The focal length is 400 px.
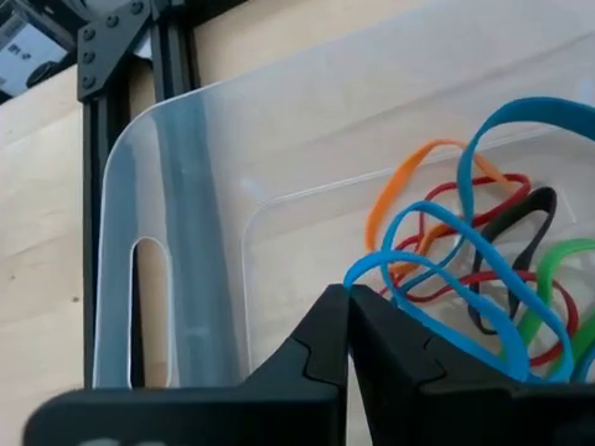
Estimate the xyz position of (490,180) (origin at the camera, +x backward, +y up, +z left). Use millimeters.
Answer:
(-173, 19, -84)

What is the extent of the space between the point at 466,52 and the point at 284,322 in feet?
0.535

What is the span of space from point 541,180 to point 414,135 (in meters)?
0.060

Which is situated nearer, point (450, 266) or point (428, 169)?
point (450, 266)

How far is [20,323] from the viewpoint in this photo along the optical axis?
258 millimetres

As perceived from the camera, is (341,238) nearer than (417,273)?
No

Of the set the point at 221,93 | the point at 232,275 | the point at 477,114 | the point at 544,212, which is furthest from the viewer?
the point at 221,93

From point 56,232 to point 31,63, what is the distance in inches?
54.22

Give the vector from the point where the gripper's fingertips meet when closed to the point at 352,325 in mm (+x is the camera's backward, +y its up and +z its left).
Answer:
(19, -3, 0)

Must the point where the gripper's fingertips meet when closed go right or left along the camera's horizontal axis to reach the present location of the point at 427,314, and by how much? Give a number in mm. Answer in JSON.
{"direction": "right", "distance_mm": 42}

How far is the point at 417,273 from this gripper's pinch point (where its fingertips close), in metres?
0.075

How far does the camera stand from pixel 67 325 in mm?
243

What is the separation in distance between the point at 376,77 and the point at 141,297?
0.177 metres

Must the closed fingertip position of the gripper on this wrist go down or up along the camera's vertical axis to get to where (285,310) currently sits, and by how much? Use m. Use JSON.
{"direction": "down", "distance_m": 0.022}

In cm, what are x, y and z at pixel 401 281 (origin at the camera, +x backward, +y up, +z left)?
(-17.5, -2.6, -4.5)

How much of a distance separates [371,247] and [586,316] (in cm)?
8.9

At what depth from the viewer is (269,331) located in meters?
0.196

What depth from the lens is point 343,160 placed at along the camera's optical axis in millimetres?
208

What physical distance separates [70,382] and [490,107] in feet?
0.882

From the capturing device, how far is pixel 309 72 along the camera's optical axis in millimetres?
232

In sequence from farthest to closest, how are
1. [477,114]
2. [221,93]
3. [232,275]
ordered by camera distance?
[221,93] → [232,275] → [477,114]

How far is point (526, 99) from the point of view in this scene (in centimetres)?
16.0

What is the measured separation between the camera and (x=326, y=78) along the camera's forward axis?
22.7cm

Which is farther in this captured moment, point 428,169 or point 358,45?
point 358,45

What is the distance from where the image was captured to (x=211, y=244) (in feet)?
0.700

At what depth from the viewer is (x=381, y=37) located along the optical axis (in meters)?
0.222

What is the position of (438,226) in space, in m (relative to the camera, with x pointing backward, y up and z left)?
(-0.172, -0.001, -0.061)
